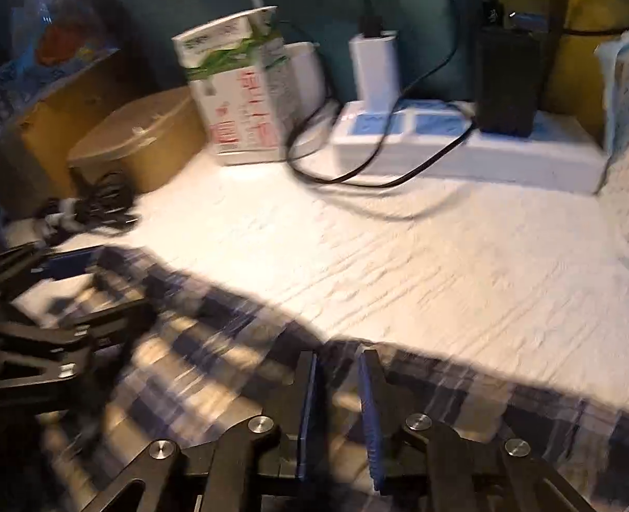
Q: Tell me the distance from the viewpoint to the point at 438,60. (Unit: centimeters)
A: roughly 17.3 centimeters
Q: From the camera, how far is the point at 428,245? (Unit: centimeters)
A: roughly 15.6 centimeters
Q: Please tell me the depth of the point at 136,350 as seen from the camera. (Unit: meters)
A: roughly 0.139 meters
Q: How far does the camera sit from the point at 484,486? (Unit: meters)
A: roughly 0.054 meters
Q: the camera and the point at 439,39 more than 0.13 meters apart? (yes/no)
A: yes
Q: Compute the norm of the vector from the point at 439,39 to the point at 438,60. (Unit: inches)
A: roughly 0.6 inches
